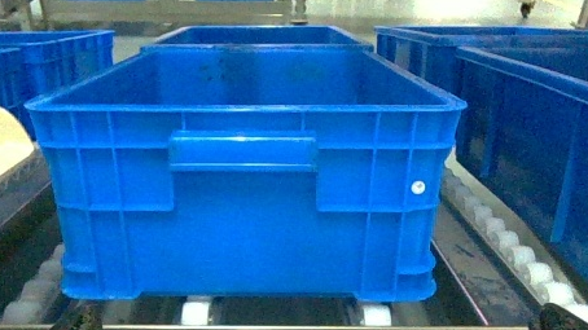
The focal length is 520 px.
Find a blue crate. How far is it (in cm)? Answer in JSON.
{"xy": [248, 185], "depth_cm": 38.6}
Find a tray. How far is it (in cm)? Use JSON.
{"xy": [248, 237], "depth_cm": 40.7}
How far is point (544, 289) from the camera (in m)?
0.448
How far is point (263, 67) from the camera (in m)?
0.765
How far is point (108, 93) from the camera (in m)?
0.533
